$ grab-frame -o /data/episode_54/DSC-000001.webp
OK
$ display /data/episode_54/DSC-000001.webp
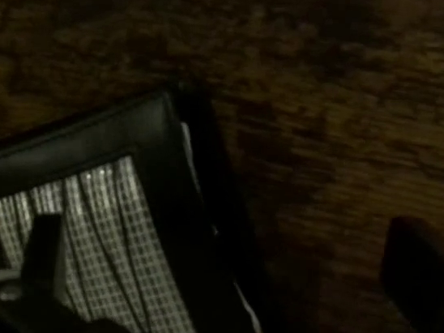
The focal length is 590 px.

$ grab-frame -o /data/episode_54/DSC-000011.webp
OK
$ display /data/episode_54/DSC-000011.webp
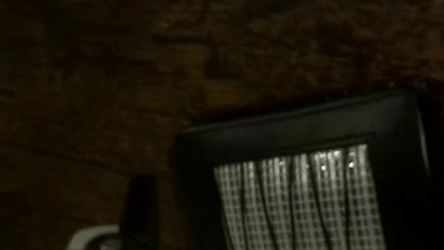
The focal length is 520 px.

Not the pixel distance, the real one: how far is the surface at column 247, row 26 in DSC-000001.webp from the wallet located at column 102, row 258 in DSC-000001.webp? Roughly 0.086m.
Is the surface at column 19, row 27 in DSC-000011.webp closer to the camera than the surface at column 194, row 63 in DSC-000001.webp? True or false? False.
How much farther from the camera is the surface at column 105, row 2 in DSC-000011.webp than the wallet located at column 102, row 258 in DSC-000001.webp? 0.029m.
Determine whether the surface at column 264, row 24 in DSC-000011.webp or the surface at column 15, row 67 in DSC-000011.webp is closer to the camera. The surface at column 264, row 24 in DSC-000011.webp.
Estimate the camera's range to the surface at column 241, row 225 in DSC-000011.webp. Roughly 0.187m.
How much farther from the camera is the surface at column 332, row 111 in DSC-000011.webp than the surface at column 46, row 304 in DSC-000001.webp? 0.065m.
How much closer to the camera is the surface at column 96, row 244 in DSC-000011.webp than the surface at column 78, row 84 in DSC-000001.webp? 0.085m.
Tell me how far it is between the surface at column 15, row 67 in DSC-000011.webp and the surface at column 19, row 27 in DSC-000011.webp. Roughly 0.018m.
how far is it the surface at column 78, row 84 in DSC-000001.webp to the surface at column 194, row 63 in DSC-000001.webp Roughly 0.039m.
